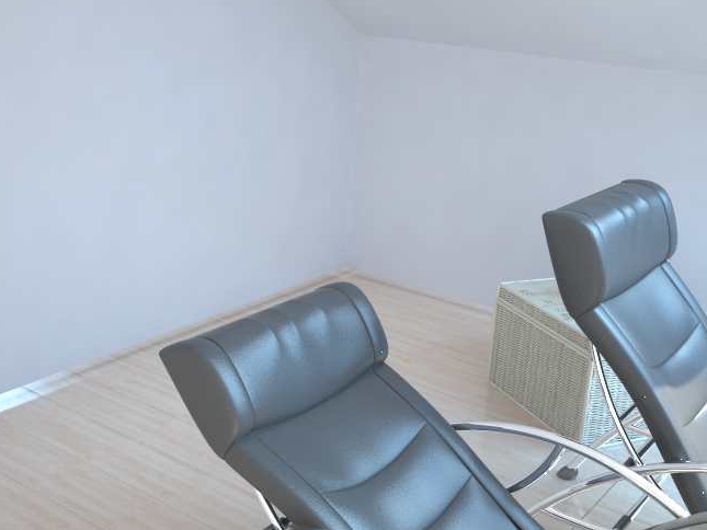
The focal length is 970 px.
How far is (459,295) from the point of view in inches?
227

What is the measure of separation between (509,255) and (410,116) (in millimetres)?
1002

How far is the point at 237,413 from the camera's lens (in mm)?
2499

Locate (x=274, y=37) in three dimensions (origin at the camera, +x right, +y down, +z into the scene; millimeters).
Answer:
(-420, -1209, 5115)

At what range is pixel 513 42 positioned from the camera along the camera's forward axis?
16.6 feet

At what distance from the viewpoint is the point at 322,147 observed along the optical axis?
570 cm

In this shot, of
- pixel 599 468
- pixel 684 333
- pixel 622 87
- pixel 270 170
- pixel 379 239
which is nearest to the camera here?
pixel 684 333

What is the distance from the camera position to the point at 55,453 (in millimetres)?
3839

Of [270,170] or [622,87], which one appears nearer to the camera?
[622,87]

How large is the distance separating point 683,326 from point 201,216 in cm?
257

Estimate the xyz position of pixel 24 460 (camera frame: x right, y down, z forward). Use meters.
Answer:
(-1.26, 0.75, 3.78)

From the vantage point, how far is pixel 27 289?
419cm

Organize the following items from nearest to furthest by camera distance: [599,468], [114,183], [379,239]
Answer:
[599,468] < [114,183] < [379,239]

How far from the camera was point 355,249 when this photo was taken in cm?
613

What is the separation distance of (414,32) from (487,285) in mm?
1506

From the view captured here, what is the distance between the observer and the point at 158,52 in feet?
14.7

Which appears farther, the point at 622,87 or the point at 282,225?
the point at 282,225

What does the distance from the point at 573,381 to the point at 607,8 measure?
167 centimetres

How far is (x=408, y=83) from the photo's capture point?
564 cm

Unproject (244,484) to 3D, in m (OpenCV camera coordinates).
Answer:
(-0.41, 0.83, 3.72)

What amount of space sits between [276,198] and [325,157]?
0.47 m

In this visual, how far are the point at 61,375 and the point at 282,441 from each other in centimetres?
218
